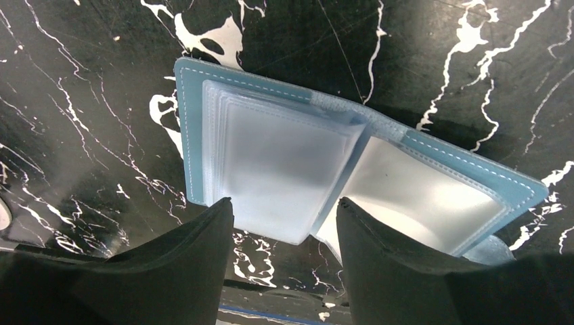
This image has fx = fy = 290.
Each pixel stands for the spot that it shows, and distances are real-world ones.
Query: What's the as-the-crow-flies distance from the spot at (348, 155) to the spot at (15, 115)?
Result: My estimate is 19.7 cm.
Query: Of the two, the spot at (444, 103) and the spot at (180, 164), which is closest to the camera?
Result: The spot at (444, 103) is closest.
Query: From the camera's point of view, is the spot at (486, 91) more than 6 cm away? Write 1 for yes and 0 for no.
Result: 1
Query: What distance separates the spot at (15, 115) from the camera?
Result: Close to 17.5 cm.
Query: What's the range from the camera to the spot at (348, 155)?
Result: I'd say 13.1 cm.
